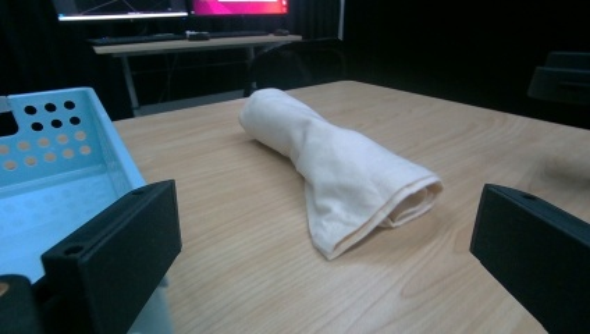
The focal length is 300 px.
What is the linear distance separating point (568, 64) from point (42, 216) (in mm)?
498

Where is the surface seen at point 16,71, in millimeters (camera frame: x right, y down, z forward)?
(-1474, -507, 1587)

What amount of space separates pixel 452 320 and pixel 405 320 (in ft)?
0.08

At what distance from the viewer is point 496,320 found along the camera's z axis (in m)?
0.16

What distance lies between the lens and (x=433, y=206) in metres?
0.25

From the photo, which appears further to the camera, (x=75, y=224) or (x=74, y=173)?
(x=74, y=173)

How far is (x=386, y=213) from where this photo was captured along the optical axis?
0.20 m

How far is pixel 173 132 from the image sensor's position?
42.2cm

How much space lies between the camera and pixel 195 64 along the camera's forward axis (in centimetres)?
200.6

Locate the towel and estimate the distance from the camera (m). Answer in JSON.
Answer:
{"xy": [334, 163], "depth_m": 0.235}

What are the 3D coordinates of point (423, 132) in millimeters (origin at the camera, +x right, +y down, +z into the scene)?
(173, -47, 405)

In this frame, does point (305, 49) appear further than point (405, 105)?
Yes

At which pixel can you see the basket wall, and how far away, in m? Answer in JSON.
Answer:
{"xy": [48, 149], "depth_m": 0.298}

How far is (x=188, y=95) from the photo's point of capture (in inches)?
80.79

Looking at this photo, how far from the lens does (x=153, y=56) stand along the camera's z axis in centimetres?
185.9

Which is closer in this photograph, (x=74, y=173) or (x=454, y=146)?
(x=74, y=173)

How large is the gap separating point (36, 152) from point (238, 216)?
219mm

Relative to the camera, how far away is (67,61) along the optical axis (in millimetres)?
1704

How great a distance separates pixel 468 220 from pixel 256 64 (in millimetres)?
880
